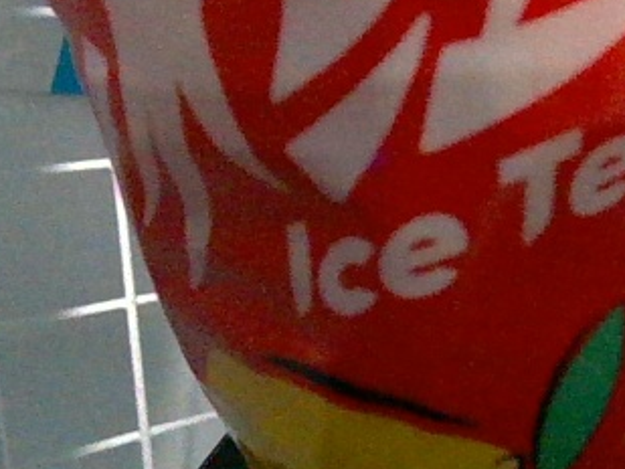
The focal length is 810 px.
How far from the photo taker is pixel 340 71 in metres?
0.053

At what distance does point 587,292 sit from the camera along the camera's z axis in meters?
0.057

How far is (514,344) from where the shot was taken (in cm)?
5.8

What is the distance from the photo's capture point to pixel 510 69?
50mm

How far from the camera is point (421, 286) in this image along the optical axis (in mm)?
57

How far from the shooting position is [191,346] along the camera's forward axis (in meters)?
0.072

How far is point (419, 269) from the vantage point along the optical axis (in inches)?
2.23

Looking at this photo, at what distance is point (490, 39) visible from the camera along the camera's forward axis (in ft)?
0.163
